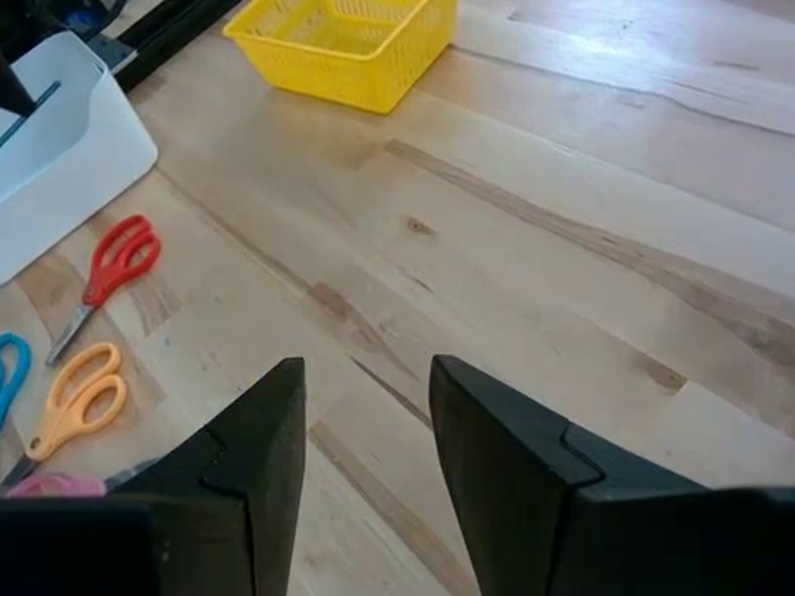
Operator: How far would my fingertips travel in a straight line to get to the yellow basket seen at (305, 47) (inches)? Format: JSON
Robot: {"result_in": 12.6}
